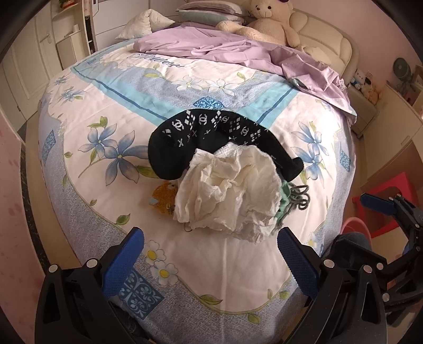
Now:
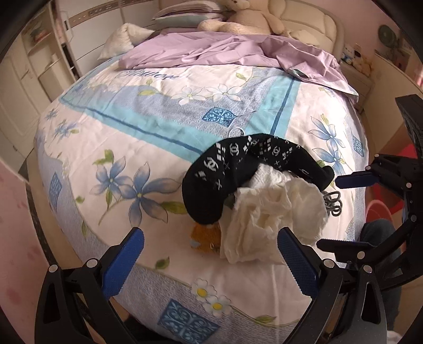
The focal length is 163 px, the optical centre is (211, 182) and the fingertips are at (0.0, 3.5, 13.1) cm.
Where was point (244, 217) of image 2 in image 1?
[197, 176]
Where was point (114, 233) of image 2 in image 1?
[89, 186]
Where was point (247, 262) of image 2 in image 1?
[198, 229]
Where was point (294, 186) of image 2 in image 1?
[250, 154]
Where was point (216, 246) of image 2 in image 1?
[172, 207]
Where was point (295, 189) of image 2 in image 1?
[252, 160]
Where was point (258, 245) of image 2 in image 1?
[209, 208]
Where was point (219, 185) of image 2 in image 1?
[180, 143]
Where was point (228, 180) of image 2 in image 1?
[192, 145]
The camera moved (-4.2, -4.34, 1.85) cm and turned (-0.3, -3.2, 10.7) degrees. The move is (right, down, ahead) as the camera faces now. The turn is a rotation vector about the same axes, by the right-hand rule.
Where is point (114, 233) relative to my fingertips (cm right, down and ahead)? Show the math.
Same point in image 1: (89, 186)
Lens distortion: too large to triangulate
Depth ≈ 25.1 cm
Right of the camera ≈ -17.8 cm
Down from the camera ≈ 9.4 cm
Offset = (right, down, depth) − fingertips = (-17.8, 9.4, 25.1) − (0.0, 3.5, 13.1) = (-17.8, 5.9, 12.0) cm
Between the fingers? no
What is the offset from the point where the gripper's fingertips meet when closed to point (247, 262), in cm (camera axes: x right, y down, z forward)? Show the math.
Same point in image 1: (198, 229)
Lens distortion: too large to triangulate
Depth ≈ 21.9 cm
Right of the camera ≈ 5.3 cm
Down from the camera ≈ 11.9 cm
Offset = (right, down, depth) − fingertips = (5.3, 11.9, 21.9) − (0.0, 3.5, 13.1) = (5.3, 8.4, 8.8) cm
Between the fingers? no
